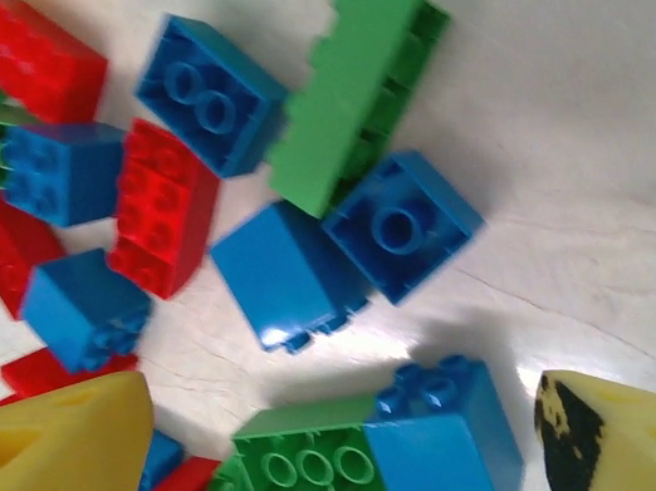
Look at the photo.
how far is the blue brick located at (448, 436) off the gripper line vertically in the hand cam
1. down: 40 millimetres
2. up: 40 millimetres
1
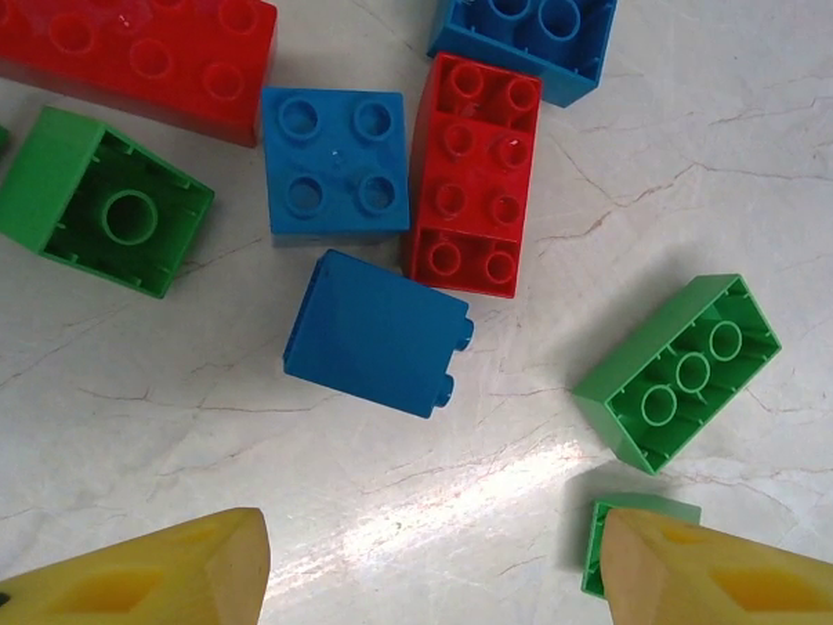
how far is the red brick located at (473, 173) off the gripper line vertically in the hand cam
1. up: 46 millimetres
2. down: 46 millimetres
1
